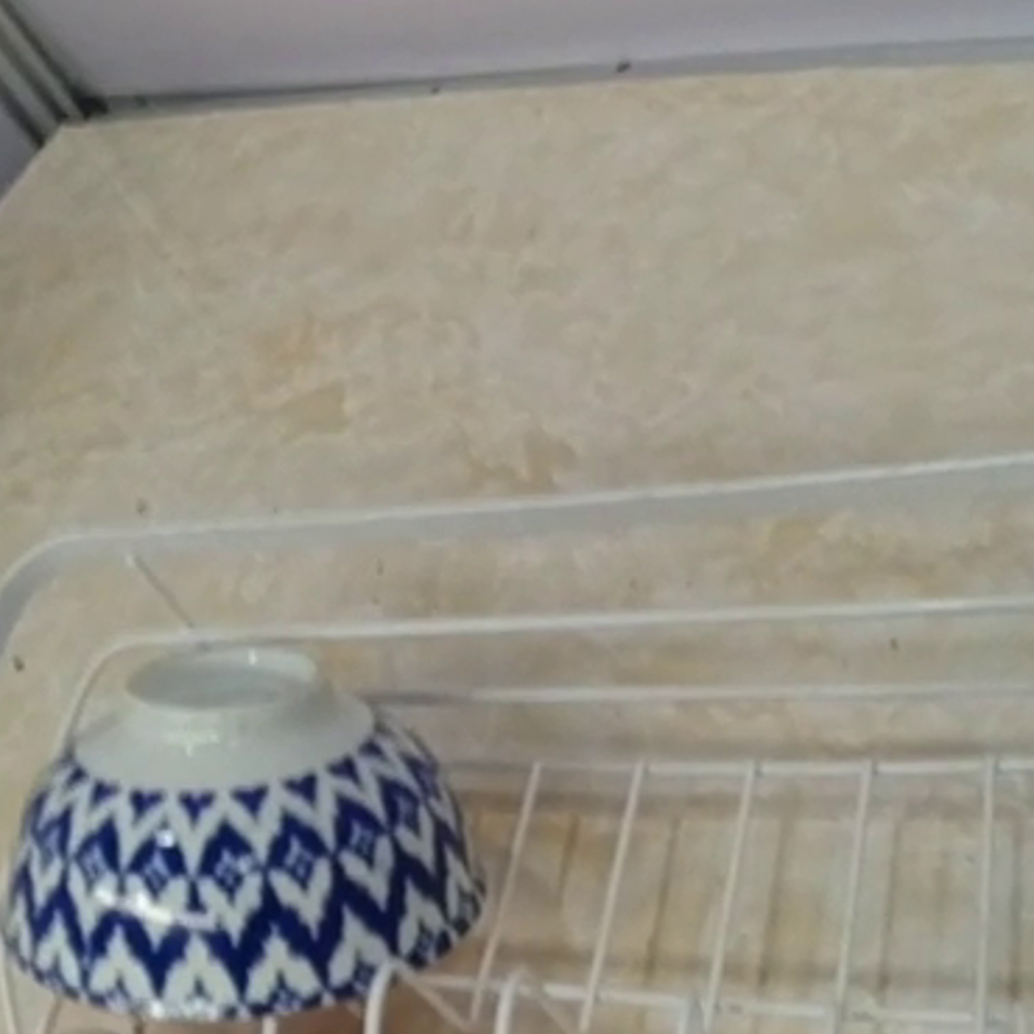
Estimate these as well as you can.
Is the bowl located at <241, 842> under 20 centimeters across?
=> Yes
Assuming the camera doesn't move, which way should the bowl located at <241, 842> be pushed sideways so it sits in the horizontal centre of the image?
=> right
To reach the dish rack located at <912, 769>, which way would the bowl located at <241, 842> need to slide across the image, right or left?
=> right
